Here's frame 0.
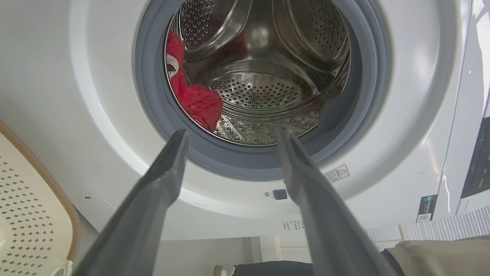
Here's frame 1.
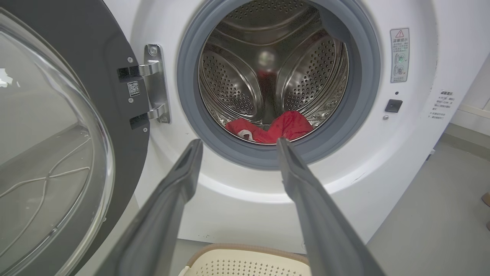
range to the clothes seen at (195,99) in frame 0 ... 51.9 cm
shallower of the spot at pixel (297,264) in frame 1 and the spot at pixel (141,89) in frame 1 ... The spot at pixel (141,89) in frame 1
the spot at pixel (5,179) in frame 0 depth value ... 33.5 cm
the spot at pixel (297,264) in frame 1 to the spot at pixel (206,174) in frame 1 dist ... 28.4 cm
